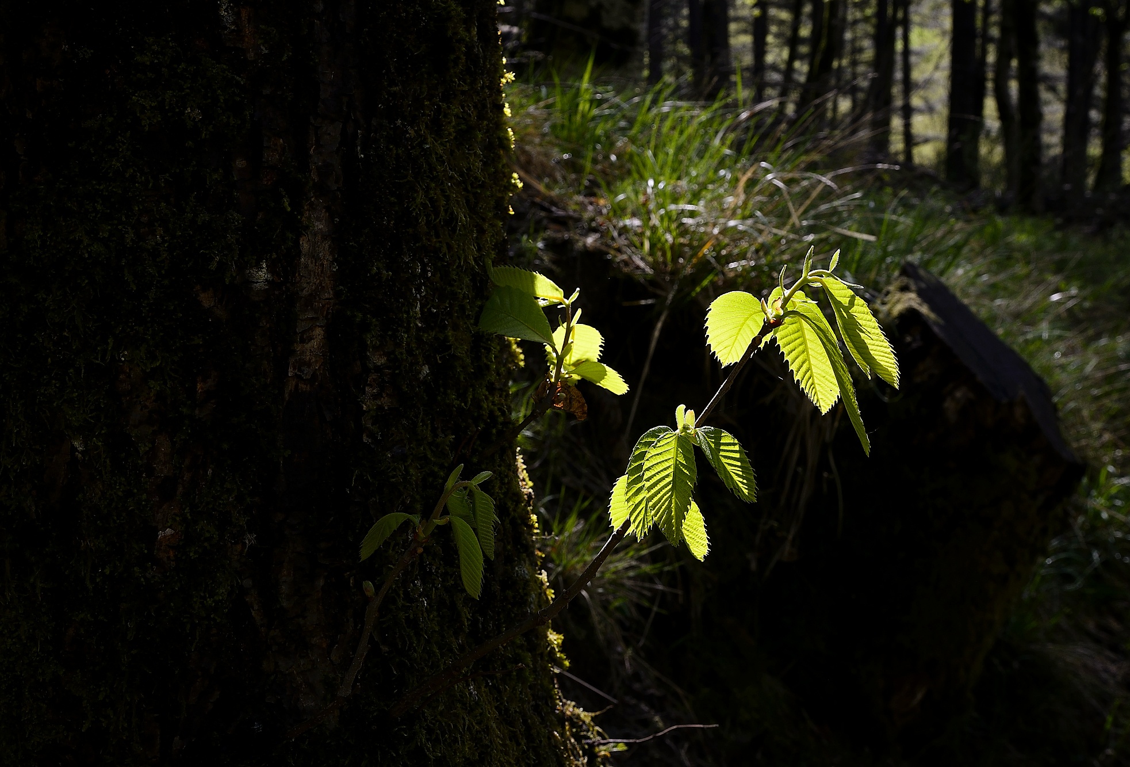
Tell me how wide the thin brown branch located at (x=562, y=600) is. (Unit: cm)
0.4 cm

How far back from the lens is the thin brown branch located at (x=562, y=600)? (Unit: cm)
43.7 cm

